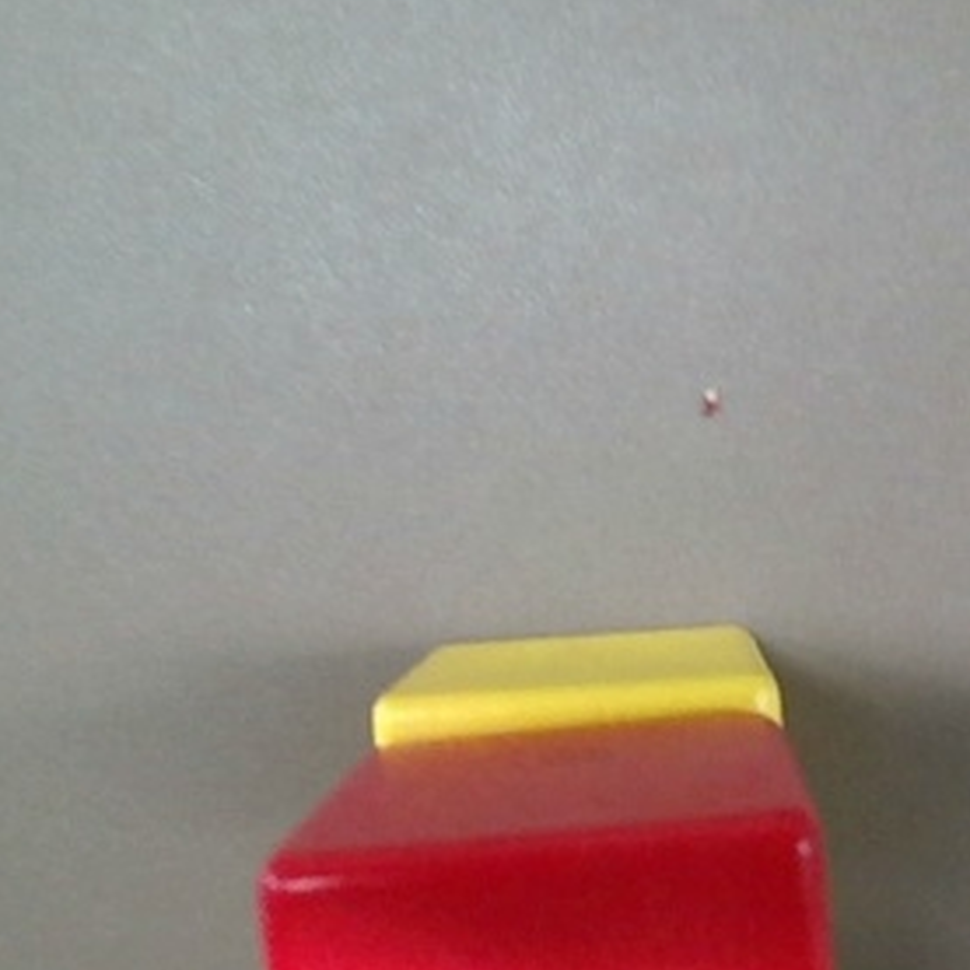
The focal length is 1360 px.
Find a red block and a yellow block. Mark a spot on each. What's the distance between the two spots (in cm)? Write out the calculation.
Red block: at (548, 947), depth ≈ 12.2 cm
Yellow block: at (463, 691), depth ≈ 17.1 cm
Offset across the image ≈ 2.5 cm
Depth offset = 17.1 − 12.2 = 4.9 cm
Distance = √(offset across the image² + depth offset²) = √(2.5² + 4.9²) = 5.5 cm
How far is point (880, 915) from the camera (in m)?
0.216
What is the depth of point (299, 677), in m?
0.213
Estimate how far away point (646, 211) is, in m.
0.205
